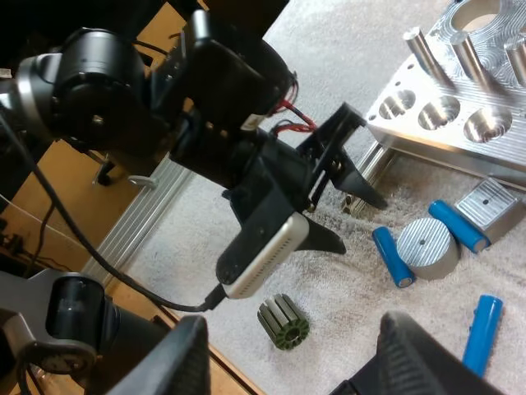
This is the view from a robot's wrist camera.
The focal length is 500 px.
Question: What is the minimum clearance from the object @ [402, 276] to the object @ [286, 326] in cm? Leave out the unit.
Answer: 9.4

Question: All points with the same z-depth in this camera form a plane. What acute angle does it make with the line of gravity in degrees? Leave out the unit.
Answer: 39

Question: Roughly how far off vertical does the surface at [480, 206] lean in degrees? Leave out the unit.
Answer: 88

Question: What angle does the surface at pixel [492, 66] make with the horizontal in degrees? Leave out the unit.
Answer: 1

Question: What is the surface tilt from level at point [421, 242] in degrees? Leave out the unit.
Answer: 2

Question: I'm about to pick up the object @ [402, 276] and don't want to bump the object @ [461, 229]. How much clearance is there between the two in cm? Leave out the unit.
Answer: 4.2

